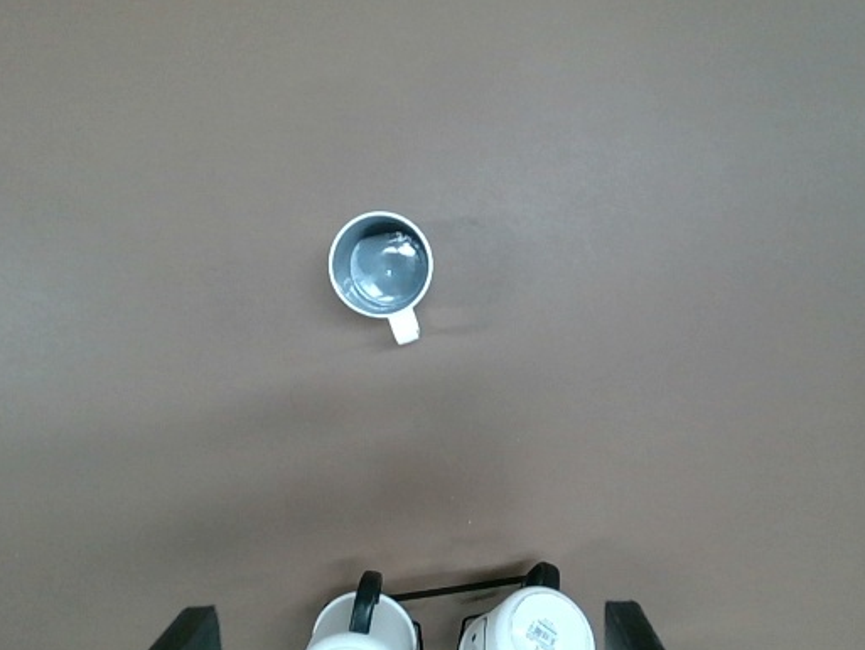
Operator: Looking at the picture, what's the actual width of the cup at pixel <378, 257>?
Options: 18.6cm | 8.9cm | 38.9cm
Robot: 8.9cm
